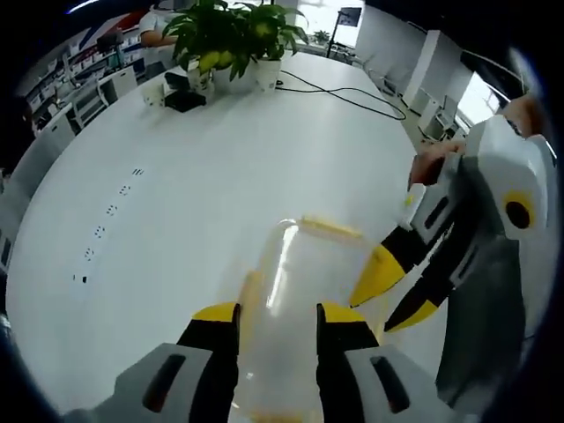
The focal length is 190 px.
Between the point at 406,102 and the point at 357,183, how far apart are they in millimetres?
4514

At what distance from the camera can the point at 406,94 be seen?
8.973 ft

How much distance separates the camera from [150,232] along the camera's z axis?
210 mm

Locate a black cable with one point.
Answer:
(345, 97)

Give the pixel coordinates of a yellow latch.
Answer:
(331, 228)

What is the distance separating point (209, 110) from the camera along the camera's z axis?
0.38 metres

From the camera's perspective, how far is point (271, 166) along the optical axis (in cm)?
29.0

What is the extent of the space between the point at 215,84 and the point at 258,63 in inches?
5.70

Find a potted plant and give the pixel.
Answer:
(225,35)

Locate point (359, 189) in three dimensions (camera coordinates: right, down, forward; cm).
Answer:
(13.7, -5.0, 29.1)

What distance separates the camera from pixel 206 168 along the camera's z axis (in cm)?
27.5

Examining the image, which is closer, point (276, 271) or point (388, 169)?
point (276, 271)

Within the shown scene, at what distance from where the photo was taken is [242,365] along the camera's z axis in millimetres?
149

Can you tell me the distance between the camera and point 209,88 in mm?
421

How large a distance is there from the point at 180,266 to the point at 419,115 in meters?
4.81

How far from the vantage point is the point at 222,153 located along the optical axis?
11.68 inches

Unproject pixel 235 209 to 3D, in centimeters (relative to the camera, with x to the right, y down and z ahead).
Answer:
(-5.7, -1.2, 24.4)

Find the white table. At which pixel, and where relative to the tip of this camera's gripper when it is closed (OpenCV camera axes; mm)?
(203, 167), offset (-119, -132, 151)

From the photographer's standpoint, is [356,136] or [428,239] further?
[356,136]

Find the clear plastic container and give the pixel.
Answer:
(304, 269)

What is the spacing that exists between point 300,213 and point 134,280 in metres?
0.24

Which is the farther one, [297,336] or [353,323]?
[297,336]
